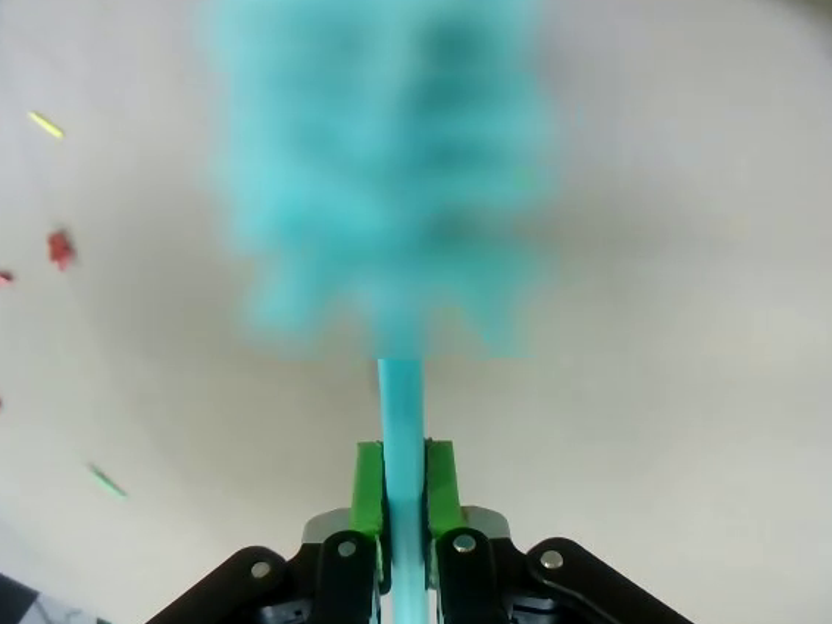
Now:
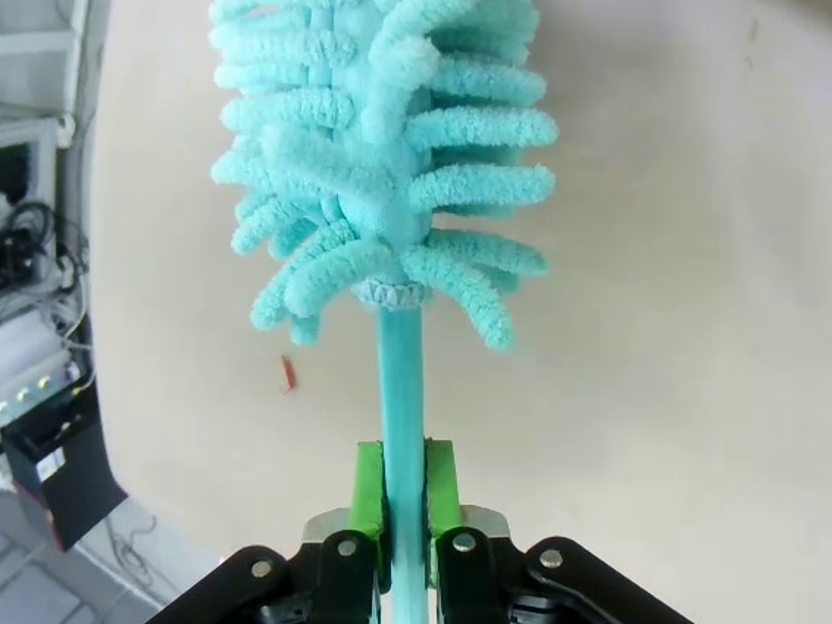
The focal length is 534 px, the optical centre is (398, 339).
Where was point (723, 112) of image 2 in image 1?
[206, 25]
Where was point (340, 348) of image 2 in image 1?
[9, 357]
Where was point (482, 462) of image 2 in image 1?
[139, 437]
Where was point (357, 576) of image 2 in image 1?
on the gripper
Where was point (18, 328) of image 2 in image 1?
out of view
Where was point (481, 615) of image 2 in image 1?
on the gripper
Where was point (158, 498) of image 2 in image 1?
out of view
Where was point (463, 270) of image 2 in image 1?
moved
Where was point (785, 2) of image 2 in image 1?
out of view
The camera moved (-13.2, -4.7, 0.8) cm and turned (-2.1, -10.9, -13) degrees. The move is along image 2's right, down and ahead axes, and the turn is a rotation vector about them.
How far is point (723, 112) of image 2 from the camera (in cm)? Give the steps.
Match in image 1: (206, 25)
Lens distortion: too large to triangulate
Depth by eye ≈ 16.0 cm
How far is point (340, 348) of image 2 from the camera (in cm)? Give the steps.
Match in image 1: (9, 357)
Lens distortion: too large to triangulate
Depth by eye ≈ 26.6 cm
